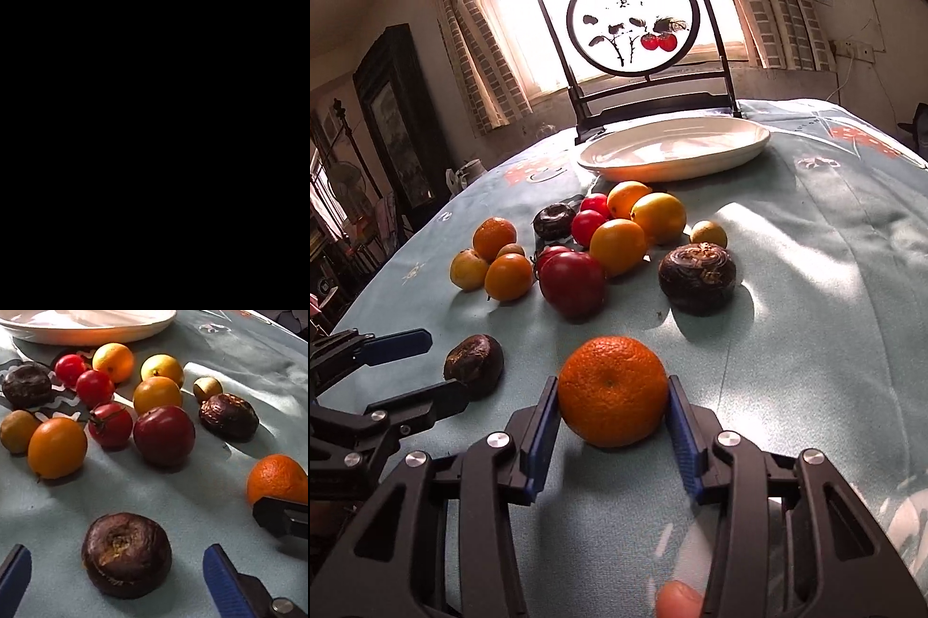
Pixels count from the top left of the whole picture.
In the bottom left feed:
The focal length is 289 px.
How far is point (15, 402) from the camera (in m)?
0.221
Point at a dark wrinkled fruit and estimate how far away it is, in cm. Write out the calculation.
Location: (126, 555)
Edge pixels: (83, 563), (171, 548)
Size in the image = sqrt((171 - 83)**2 + (563 - 548)**2) = 89 px
Real size ~ 4.1 cm
Distance from the camera = focal length * real size / size in the image = 289 * 4.1 / 89 = 13.3 cm
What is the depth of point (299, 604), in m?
0.114
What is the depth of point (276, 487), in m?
0.139
